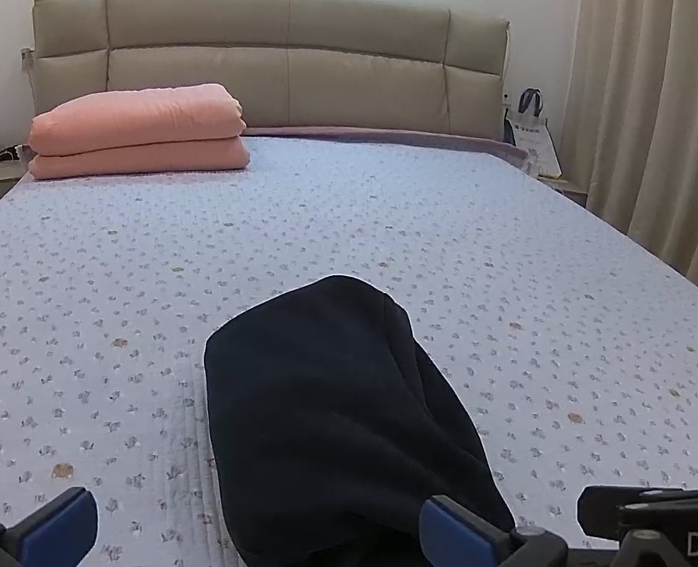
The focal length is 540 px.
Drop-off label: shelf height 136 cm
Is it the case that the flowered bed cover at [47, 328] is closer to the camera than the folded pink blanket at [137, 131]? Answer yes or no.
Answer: yes
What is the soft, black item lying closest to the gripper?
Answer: It is a folded piece of dark fabric that looks like a garment.
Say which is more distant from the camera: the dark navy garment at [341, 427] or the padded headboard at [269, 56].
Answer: padded headboard
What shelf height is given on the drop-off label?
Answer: The shelf height given is 136 cm.
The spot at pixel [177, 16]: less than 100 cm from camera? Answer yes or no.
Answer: no
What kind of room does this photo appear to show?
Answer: It appears to show a bedroom.
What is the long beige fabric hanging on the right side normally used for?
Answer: Covering a window
